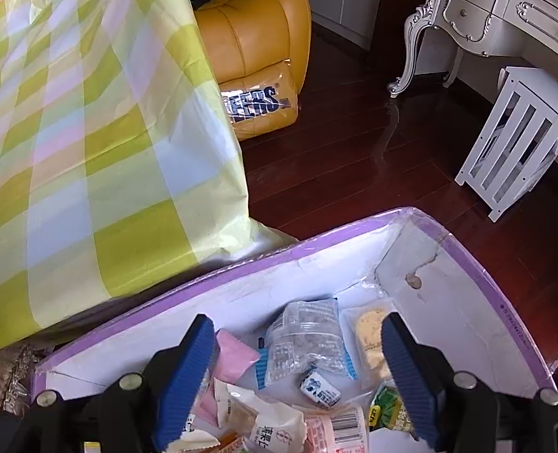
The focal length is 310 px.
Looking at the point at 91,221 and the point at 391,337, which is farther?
the point at 91,221

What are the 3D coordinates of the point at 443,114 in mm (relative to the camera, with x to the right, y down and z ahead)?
(792, -561, 1306)

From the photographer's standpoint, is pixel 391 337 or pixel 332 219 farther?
pixel 332 219

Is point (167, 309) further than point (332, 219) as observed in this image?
No

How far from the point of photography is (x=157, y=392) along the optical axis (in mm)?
72

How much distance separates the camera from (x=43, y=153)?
8.69 inches

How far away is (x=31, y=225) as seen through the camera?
17.7cm

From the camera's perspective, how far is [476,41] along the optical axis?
32.28 inches

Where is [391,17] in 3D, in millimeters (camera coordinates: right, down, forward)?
(519, -1020, 1190)

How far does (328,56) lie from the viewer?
1.58m

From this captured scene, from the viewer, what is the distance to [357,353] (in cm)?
26.1

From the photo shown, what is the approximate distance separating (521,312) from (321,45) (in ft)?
5.72

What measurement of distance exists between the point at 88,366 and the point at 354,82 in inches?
61.73

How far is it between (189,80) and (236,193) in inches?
3.47

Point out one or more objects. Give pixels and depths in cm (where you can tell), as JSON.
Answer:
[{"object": "yellow armchair", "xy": [254, 9], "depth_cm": 80.6}, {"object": "white slatted stool", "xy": [518, 141], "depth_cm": 71.9}, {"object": "box", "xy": [493, 313], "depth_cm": 18.0}, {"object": "carved white dresser", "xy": [554, 28]}, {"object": "pink packet", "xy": [234, 352], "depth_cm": 23.1}, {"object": "small blue-and-white carton", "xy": [320, 389], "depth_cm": 23.5}]

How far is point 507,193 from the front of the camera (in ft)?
2.73

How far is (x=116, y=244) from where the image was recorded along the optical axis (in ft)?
0.56

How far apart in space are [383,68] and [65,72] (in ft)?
4.96
